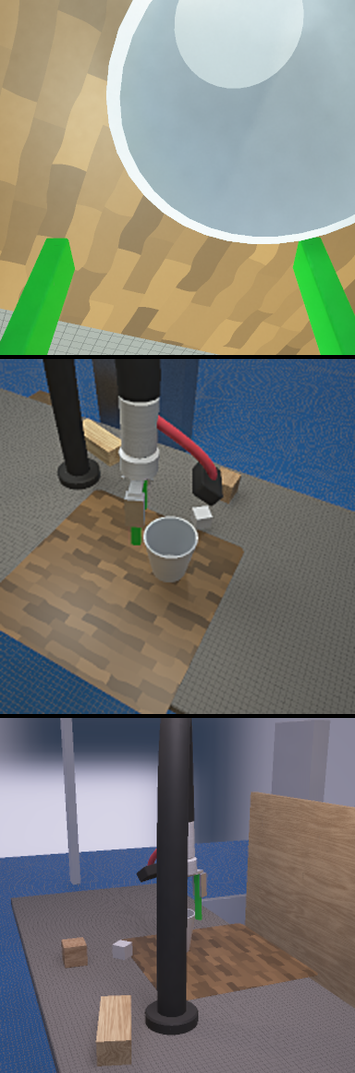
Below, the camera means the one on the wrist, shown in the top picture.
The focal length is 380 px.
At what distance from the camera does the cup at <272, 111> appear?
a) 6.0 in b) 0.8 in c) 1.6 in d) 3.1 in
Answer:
a)
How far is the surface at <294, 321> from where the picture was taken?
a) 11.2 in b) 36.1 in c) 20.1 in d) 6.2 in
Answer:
a)
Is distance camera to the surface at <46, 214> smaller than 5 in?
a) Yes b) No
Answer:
b)
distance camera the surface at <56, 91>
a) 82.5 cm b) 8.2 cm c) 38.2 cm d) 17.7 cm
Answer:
d)
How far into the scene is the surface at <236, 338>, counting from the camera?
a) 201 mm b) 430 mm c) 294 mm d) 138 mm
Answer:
c)
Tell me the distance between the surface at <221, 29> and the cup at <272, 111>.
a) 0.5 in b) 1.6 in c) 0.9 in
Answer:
b)
